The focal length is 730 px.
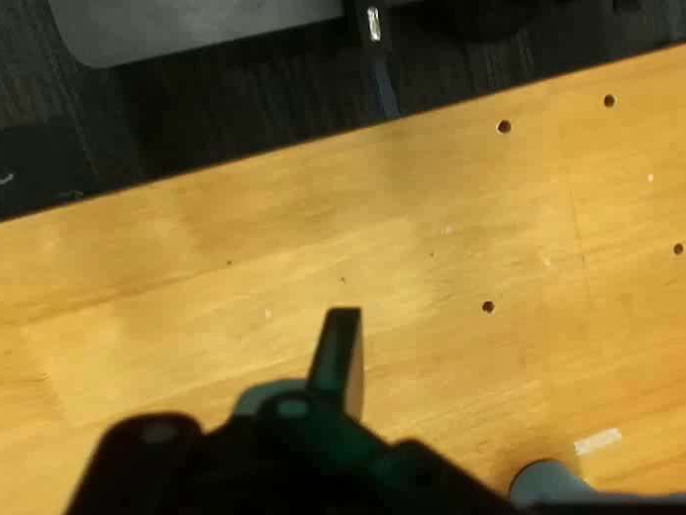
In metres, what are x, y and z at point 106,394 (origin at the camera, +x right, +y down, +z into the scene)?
(-0.163, 0.096, 0.529)

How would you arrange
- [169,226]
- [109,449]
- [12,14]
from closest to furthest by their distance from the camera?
1. [109,449]
2. [169,226]
3. [12,14]

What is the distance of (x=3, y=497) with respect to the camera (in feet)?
1.757

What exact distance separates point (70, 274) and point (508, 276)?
12.07 inches

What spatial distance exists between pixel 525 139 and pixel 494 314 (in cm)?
13.4

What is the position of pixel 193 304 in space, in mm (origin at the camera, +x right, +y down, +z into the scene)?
(-102, 33, 523)

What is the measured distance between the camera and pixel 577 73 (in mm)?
519

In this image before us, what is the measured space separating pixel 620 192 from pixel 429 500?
19.74 inches

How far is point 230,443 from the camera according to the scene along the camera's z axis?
0.115 meters

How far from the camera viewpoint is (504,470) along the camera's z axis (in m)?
0.574

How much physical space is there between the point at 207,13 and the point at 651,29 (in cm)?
112.8

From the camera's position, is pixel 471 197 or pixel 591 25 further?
pixel 591 25

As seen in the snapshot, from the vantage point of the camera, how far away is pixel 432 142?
517 millimetres

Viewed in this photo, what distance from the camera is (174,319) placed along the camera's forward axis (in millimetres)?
523

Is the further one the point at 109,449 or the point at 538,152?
the point at 538,152

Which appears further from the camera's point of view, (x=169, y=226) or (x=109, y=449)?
(x=169, y=226)

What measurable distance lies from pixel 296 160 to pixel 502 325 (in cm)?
19.8

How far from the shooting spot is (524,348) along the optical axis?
0.554 meters

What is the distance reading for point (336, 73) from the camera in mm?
1378

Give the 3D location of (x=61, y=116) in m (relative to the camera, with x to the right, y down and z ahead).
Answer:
(-0.486, -0.246, 1.357)

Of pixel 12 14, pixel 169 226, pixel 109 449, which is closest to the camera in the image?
pixel 109 449

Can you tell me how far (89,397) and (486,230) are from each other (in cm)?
30.4

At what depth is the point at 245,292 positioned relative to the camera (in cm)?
52.5
